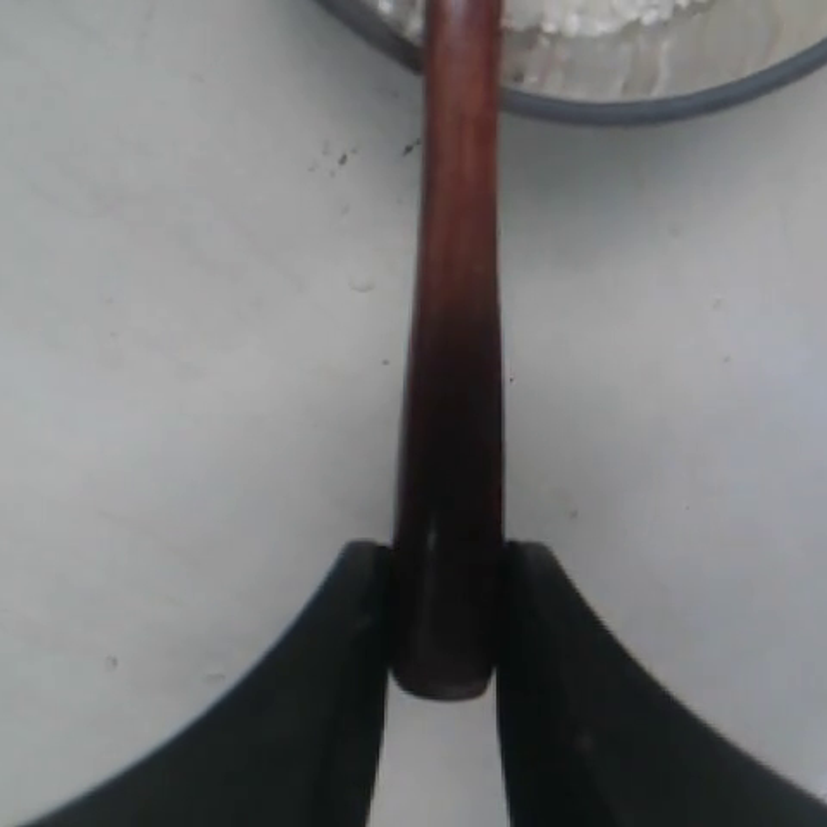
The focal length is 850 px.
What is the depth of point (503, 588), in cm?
10.6
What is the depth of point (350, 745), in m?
0.075
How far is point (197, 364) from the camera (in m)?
0.177
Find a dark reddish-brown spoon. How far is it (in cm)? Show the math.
Pixel: (452, 328)
Edge pixels: (409, 349), (500, 351)
Size in the image = sqrt((500 - 409)**2 + (351 - 349)**2) = 91 px
Real size ~ 1.2 cm
Distance from the camera = focal length * real size / size in the image = 850 * 1.2 / 91 = 11.2 cm
